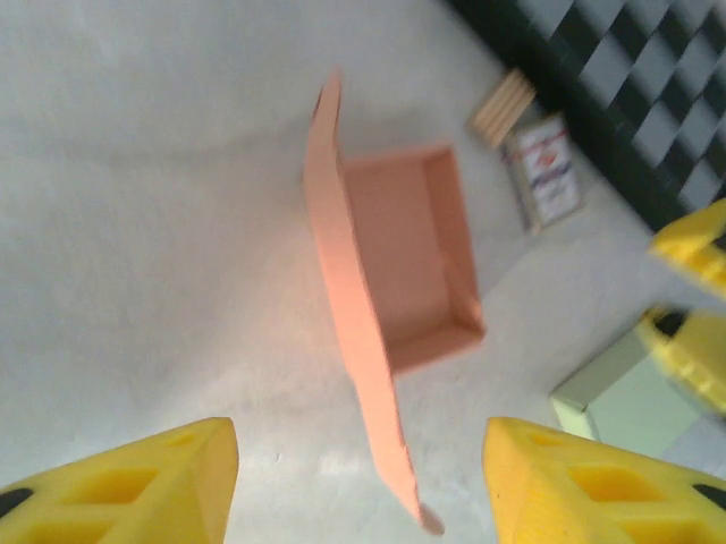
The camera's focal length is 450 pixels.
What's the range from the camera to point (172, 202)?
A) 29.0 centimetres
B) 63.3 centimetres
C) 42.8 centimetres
A) 29.0 centimetres
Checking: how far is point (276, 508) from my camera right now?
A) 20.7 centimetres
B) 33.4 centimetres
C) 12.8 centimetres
B) 33.4 centimetres
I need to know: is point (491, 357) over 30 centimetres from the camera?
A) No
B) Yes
B) Yes
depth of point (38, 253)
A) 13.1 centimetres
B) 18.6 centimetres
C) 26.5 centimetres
C) 26.5 centimetres
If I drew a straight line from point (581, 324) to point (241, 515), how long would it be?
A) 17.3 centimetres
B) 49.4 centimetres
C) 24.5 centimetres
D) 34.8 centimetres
D) 34.8 centimetres
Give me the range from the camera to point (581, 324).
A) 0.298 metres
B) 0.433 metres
B) 0.433 metres
